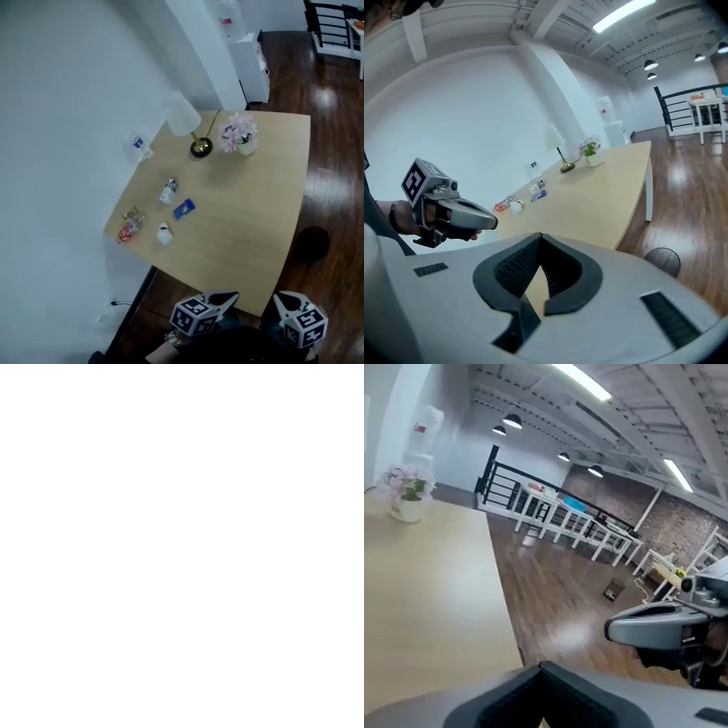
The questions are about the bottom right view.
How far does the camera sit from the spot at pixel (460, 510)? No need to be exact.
Maybe 83cm.
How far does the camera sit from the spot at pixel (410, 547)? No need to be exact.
Maybe 43cm.
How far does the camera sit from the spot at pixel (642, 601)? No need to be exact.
Maybe 297cm.
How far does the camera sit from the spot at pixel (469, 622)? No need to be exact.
Maybe 31cm.
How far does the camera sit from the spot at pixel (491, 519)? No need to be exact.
Maybe 317cm.
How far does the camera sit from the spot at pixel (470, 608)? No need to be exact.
Maybe 35cm.
